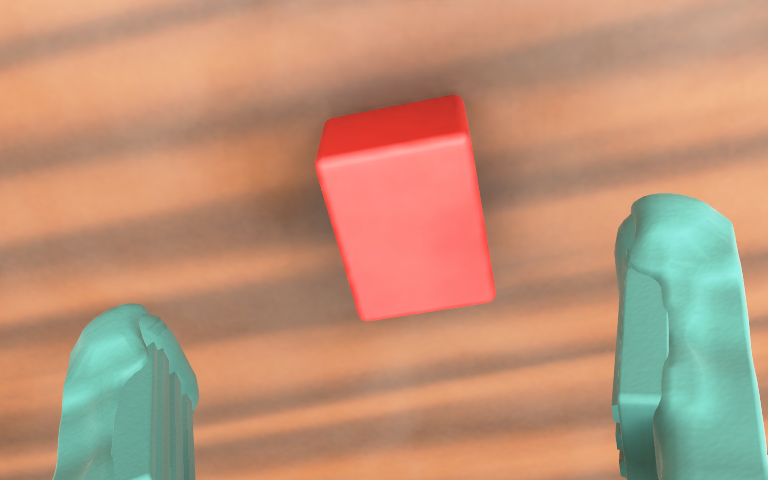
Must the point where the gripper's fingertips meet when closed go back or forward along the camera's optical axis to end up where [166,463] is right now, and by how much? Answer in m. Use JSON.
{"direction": "back", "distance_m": 0.026}

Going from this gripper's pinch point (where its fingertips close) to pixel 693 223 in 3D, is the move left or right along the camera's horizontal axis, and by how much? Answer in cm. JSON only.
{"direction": "right", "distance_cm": 4.1}

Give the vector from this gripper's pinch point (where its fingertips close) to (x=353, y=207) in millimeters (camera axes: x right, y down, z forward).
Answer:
(-7, -17, 19)

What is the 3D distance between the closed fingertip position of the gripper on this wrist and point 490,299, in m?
0.04

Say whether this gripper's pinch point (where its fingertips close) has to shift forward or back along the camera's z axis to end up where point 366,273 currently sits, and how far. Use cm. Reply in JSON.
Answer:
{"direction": "forward", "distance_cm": 2.7}

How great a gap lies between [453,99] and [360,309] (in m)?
0.05

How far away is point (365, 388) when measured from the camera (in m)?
0.20

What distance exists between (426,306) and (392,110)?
42 mm

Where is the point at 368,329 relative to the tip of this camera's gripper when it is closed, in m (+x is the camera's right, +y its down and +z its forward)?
(-0.005, 0.012, 0.063)

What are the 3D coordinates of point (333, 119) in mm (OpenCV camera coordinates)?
(-11, -25, 152)

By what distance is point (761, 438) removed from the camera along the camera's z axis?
74 millimetres

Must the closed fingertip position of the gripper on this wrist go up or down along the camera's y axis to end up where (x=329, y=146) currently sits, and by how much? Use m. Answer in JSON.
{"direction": "up", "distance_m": 0.029}

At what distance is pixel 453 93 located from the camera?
0.496 feet

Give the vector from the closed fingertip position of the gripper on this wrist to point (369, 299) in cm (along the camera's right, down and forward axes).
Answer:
(-0.4, 0.2, 3.0)

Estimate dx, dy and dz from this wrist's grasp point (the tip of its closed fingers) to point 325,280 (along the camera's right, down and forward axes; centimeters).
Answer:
(-1.6, -0.1, 5.5)

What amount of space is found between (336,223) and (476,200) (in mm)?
28

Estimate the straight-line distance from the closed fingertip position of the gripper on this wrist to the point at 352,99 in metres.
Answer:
0.05

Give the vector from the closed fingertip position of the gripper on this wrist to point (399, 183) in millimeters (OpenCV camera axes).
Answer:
(2, -21, 15)

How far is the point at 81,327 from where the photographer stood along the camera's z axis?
0.614 feet

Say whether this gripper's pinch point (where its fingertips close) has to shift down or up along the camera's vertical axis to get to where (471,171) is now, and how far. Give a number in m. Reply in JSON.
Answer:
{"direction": "up", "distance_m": 0.023}
